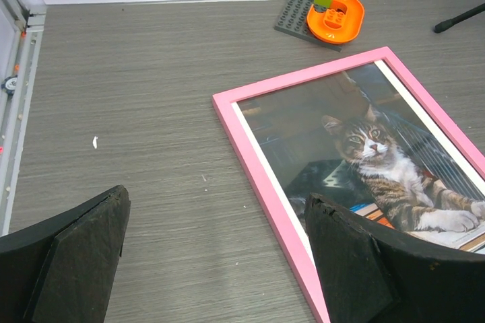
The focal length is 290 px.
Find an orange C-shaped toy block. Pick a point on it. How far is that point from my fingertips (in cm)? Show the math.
Where the fingertips would meet: pixel (217, 197), depth ≈ 14.9 cm
Orange C-shaped toy block: pixel (335, 23), depth ≈ 51.6 cm
Forward = object depth − fingertip depth = 51.6 − 14.9 = 36.7 cm
Right of the fingertips ≈ 20.3 cm
Down from the fingertips ≈ -26.5 cm
Total distance = √(forward² + right² + down²) = √(36.7² + 20.3² + (-26.5)²) = 49.6 cm
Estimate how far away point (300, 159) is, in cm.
41.5
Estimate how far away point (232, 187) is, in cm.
39.5
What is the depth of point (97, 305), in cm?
11.1
